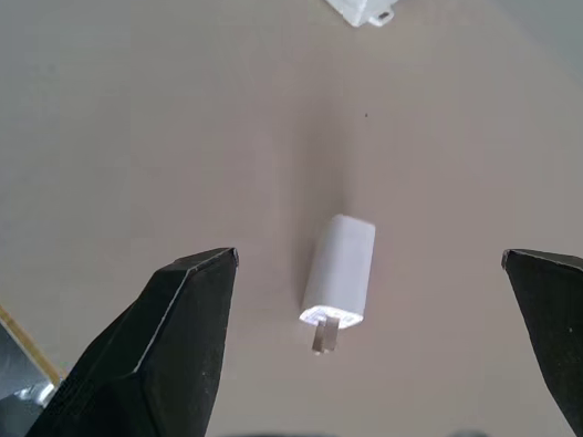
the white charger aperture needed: 3.0 centimeters
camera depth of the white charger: 21.0 centimeters
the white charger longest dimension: 6.6 centimeters
